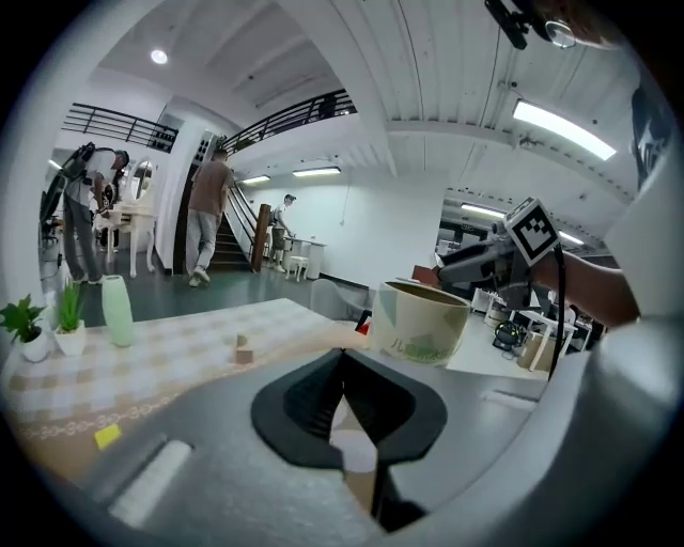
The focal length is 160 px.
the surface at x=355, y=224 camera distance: 3.25 m
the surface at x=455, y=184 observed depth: 2.79 m
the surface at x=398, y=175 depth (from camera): 2.90 m
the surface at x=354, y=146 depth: 2.42 m
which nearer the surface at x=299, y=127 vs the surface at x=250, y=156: the surface at x=299, y=127
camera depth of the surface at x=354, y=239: 3.28 m
